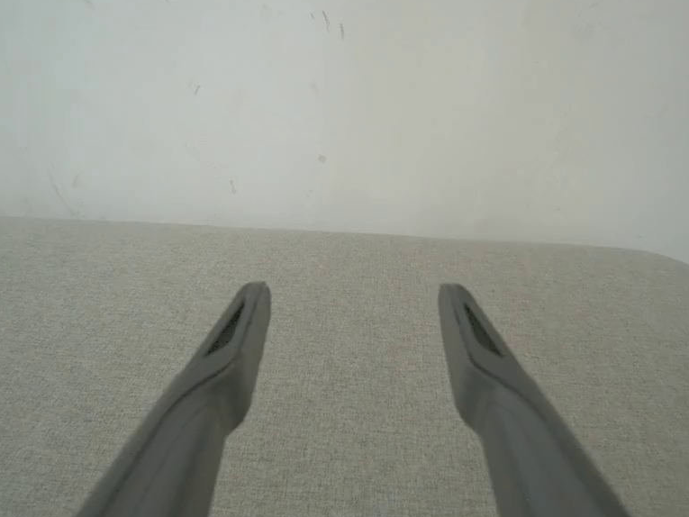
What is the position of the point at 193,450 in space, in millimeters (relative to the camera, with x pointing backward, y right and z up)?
(-72, -24, -31)

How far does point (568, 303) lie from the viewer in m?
0.383

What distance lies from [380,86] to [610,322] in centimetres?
34.7

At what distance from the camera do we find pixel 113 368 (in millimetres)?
297

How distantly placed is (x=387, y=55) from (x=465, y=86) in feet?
0.317

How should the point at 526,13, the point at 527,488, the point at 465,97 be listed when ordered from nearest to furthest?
1. the point at 527,488
2. the point at 526,13
3. the point at 465,97

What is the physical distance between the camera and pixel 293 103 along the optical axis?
539 mm

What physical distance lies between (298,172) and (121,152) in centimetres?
24.5

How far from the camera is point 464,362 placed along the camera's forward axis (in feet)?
0.284

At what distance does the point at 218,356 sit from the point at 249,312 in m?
0.014

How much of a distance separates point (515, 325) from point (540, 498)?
1.014 ft

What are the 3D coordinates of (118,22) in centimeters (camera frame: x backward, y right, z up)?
(-50.8, -26.5, 27.5)

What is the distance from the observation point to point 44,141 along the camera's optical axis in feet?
1.999

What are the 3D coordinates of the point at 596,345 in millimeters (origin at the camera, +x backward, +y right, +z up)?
(-337, 192, -67)

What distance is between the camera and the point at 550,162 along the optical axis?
543 mm

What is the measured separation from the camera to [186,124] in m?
0.571

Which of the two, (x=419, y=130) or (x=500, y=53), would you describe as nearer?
(x=500, y=53)

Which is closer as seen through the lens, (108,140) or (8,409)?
(8,409)

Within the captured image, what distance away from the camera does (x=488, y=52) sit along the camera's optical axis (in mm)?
481

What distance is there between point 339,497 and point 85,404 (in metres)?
0.163

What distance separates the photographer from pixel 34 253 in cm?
43.0

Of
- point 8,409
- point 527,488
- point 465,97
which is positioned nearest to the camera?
point 527,488

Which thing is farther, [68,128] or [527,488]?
[68,128]
